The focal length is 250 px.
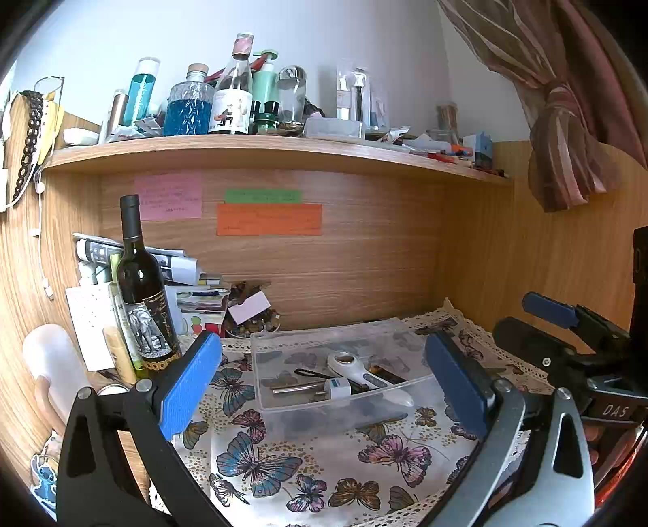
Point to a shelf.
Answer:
(263, 152)

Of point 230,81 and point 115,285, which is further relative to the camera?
point 115,285

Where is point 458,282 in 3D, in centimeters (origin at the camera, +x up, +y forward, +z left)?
(-4.7, 52.1, -31.2)

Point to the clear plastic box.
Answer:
[284, 401]

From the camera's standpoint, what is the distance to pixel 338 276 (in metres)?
0.534

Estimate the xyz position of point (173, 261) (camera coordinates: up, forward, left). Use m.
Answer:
(0.002, 0.311, 0.216)

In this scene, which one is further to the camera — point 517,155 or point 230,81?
point 517,155

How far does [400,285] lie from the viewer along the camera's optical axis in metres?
0.589

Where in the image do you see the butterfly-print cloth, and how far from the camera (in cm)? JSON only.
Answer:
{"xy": [308, 458], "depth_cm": 21.9}

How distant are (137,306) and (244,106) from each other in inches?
10.85

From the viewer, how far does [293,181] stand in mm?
452

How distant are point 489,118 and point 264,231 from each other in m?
0.577

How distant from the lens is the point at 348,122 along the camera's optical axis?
22.8 centimetres

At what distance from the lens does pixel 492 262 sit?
42.3cm

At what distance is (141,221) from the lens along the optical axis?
378mm

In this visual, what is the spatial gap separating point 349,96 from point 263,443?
22.35 inches

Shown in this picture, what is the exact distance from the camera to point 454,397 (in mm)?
74

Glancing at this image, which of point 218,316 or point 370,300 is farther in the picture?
point 370,300

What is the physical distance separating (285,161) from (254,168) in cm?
10.6

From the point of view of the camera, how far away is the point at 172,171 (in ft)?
1.217

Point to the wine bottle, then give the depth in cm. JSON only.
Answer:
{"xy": [144, 296], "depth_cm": 24.9}
